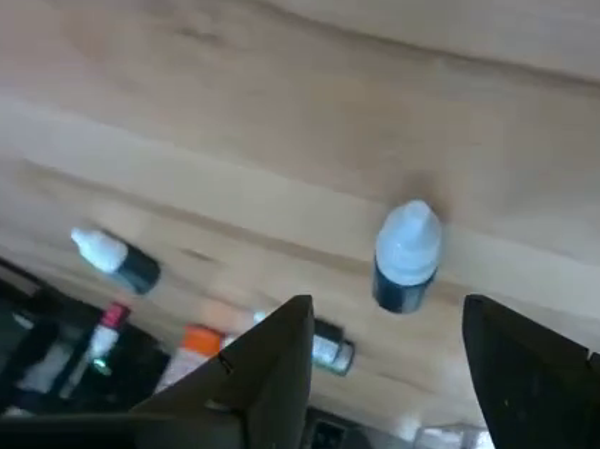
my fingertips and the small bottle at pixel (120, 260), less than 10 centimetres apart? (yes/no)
No.

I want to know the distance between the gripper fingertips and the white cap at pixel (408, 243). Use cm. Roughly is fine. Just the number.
2

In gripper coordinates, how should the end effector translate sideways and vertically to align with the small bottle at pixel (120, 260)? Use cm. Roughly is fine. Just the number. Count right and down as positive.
-13, 4

